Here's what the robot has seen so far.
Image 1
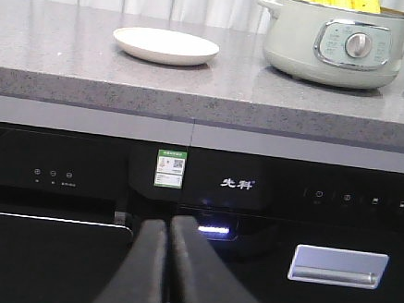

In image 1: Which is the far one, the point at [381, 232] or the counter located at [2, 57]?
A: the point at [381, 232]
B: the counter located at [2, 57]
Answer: A: the point at [381, 232]
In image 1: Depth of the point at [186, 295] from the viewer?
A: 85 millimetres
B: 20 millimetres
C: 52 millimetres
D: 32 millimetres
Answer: A: 85 millimetres
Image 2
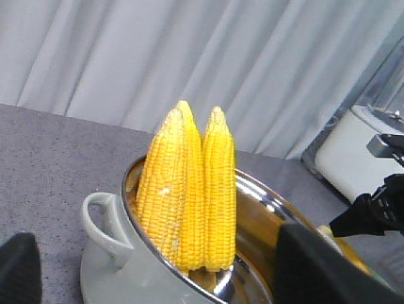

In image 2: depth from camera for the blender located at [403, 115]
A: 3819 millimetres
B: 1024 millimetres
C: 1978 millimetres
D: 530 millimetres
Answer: B: 1024 millimetres
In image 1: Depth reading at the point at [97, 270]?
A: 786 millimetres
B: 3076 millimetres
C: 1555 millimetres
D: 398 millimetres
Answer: A: 786 millimetres
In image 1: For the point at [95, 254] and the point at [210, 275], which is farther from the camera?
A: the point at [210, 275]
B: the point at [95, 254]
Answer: B: the point at [95, 254]
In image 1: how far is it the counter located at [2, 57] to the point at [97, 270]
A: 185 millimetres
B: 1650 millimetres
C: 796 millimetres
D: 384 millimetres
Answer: D: 384 millimetres
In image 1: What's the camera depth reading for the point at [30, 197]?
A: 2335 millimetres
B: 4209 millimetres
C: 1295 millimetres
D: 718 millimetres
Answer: D: 718 millimetres
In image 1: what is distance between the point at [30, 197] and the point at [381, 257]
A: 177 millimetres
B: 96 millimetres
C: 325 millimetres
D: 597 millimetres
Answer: D: 597 millimetres
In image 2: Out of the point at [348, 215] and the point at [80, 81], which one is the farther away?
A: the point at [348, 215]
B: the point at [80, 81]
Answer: B: the point at [80, 81]
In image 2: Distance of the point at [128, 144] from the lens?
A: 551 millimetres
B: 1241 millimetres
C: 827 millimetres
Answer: C: 827 millimetres
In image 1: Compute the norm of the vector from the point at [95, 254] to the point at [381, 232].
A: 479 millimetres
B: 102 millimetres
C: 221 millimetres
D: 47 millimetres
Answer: A: 479 millimetres
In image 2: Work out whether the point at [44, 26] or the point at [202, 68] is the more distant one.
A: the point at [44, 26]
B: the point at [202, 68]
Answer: B: the point at [202, 68]
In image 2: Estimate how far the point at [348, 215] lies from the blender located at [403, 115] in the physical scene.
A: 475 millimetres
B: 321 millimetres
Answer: A: 475 millimetres
